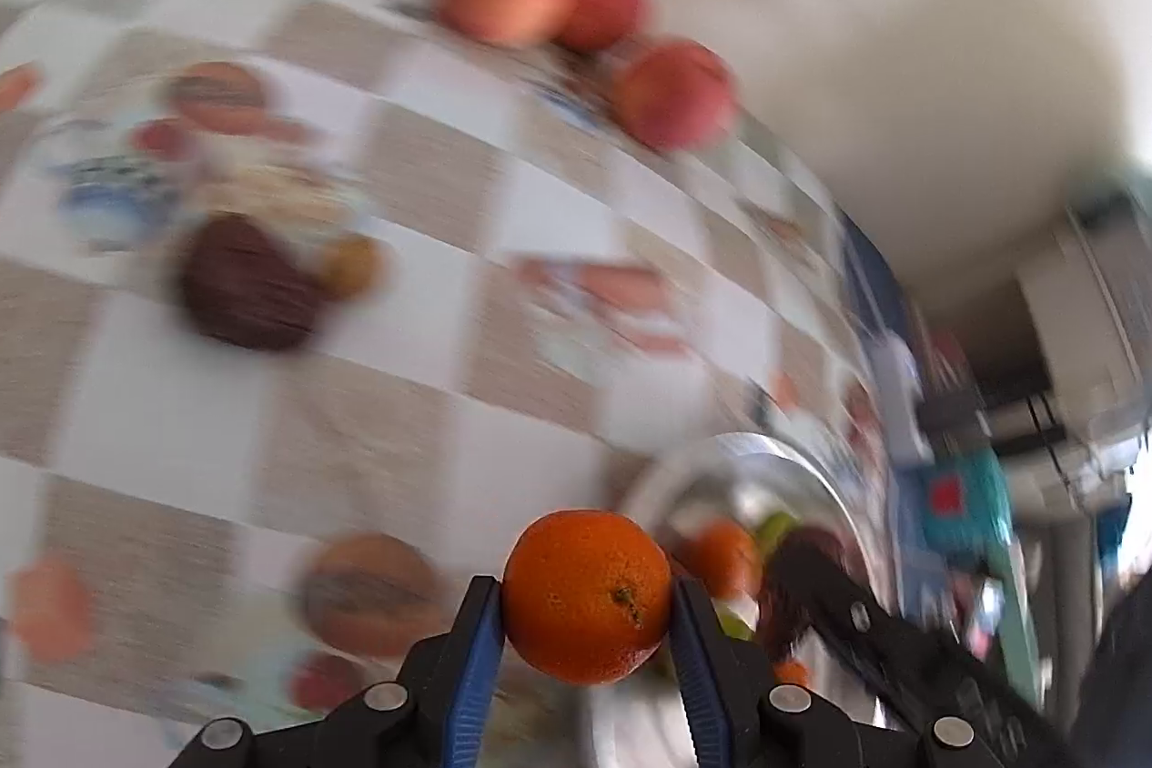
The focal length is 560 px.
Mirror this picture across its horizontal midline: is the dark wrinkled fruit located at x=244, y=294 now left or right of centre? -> Left.
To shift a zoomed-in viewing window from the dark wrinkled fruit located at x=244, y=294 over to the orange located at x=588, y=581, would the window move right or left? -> Right.
